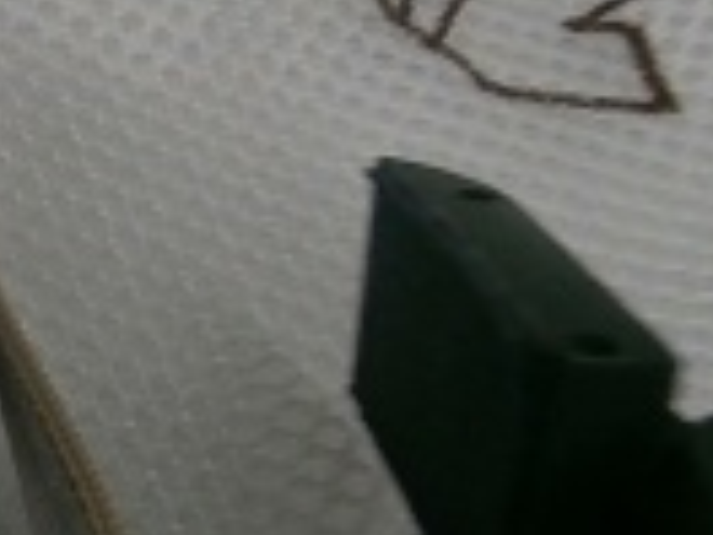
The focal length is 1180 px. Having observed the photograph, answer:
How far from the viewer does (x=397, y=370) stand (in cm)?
9.6

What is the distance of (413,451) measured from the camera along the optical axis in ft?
0.31

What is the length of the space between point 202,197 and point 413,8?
0.04 meters

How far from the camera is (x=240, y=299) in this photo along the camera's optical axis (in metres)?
0.13

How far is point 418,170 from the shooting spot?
0.329 feet

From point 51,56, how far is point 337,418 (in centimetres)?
5.4

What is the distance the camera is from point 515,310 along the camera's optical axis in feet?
0.26

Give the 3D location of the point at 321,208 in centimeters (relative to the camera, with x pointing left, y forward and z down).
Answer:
(0.5, 13.8, -0.7)

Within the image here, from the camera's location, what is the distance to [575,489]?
0.08m

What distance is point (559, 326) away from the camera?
79mm

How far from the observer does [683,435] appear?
0.08 meters

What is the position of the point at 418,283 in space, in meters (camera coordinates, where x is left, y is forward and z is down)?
(-0.004, 0.092, 0.001)

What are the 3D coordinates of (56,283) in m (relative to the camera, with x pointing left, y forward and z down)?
(0.032, 0.124, 0.002)

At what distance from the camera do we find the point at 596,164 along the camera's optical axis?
15.1 centimetres

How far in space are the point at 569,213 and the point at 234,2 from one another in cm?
4.7
